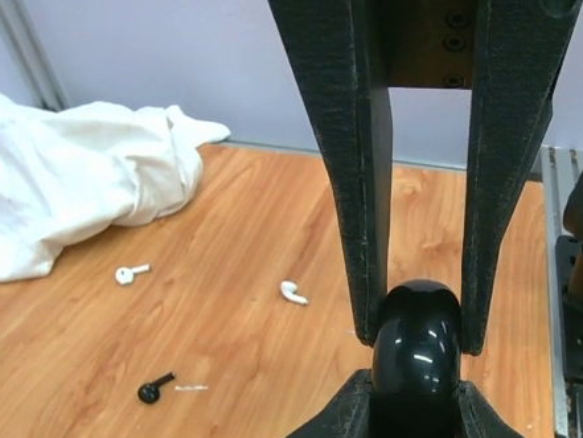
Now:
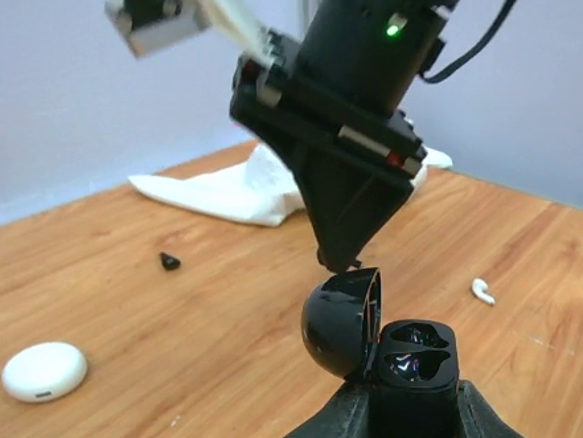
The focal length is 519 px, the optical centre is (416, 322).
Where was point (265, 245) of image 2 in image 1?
[40, 304]
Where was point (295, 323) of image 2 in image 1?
[107, 393]
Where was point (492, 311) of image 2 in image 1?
[307, 312]
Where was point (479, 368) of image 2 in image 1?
[308, 381]
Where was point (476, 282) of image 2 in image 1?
[284, 285]
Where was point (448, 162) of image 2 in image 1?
[225, 132]
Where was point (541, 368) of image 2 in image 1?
[364, 361]
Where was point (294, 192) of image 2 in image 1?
[53, 235]
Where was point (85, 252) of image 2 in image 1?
out of view
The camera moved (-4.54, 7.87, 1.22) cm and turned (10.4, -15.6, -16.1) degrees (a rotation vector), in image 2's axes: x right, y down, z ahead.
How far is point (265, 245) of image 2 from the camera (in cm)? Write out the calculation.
In image 1: (40, 304)
Lens distortion: too large to triangulate
Depth ≈ 53.6 cm
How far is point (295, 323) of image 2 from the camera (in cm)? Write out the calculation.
In image 1: (107, 393)
Lens distortion: small
Corrected for the turn = (107, 393) rotated by (-10.4, 15.6, 16.1) degrees = (250, 414)
Parallax in y = 414 - 323 = 91 px
Pixels from centre = 414 - 322 = 92 px
Depth = (focal length * move down - pixels from centre * move ahead) / parallax = (519 * 7.87 - 92 * 1.22) / 91 = (4084.53 - 112.24) / 91 = 3972.29 / 91 = 43.7 cm
